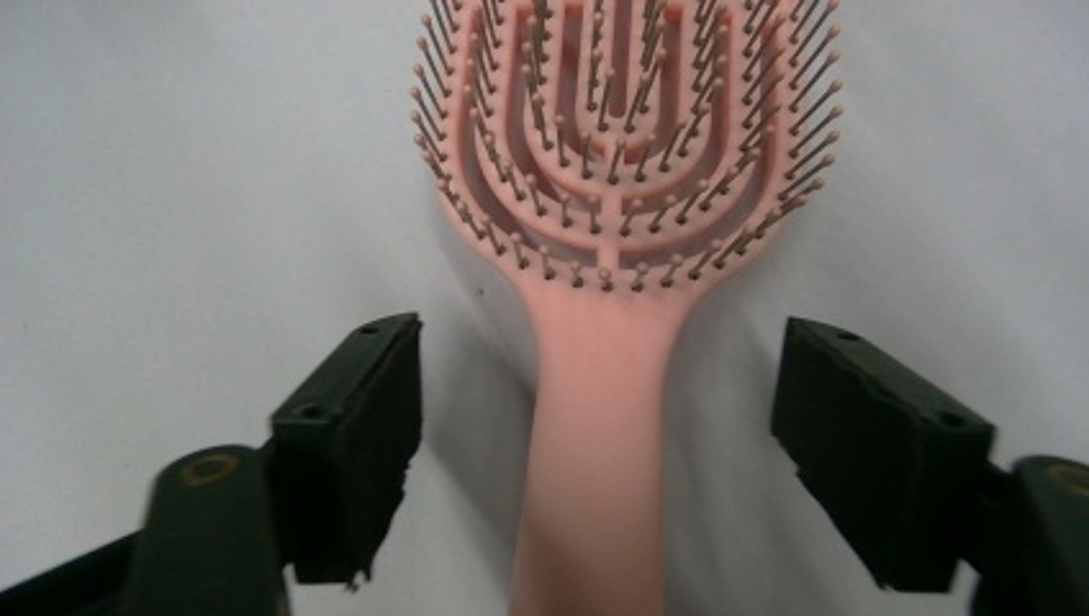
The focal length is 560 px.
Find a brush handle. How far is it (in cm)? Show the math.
Position in the image: (592, 555)
Edges: (529, 452), (662, 460)
Span in pixels = sqrt((662 - 529)^2 + (460 - 452)^2) = 133 px
Real span: about 2.1 cm
Depth = focal length * real span / span in pixels = 560 * 2.1 / 133 = 8.8 cm
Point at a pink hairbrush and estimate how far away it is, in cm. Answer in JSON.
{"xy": [625, 137], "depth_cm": 9.9}
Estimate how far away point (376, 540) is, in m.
0.072
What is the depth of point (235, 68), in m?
0.123
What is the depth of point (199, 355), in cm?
11.5
